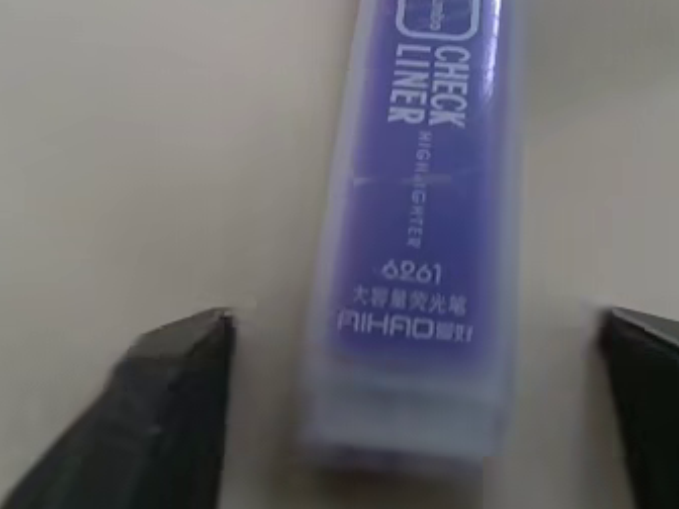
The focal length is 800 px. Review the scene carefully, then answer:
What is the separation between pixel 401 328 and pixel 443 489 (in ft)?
0.07

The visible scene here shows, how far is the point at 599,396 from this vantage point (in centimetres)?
9.8

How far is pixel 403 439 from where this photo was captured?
9.0 cm

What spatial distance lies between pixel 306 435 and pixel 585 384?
0.04 m

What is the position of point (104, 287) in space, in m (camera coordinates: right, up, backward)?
(-0.032, -0.005, -0.111)

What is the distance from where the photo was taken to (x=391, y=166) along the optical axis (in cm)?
10.2

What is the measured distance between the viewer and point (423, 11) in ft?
0.38

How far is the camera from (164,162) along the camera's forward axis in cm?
12.2

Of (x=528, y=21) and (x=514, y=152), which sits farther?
(x=528, y=21)

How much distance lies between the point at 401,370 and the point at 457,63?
4.5cm

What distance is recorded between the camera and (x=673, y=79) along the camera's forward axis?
125 mm

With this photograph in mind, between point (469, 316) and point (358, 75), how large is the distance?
40mm

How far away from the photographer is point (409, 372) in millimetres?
89

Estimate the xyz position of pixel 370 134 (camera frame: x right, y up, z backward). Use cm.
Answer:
(0.4, 1.5, -10.5)

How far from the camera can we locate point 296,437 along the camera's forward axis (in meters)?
0.10

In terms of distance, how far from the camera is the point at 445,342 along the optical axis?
0.09 metres

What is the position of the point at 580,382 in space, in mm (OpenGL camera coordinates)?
(30, -16, -99)

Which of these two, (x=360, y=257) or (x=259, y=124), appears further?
(x=259, y=124)

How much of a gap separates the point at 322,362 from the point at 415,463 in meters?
0.02

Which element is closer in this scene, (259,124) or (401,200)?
(401,200)
